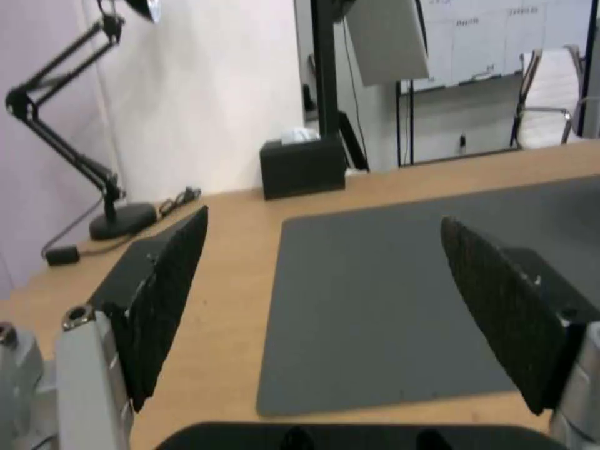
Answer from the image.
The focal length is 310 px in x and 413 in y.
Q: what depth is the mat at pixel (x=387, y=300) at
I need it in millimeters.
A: ~355 mm
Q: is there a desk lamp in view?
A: Yes, there's a black one with a jointed arm on the left.
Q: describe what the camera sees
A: Two black gripper fingers frame a wooden table with a dark grey mat on it, with a black lamp, a black box with white tissue on top, a whiteboard and a white chair further back.
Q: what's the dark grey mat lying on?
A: a light wooden tabletop
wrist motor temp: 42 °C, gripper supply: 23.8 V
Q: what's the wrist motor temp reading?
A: 42 °C
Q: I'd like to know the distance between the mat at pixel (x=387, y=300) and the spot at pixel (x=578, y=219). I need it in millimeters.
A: ~337 mm
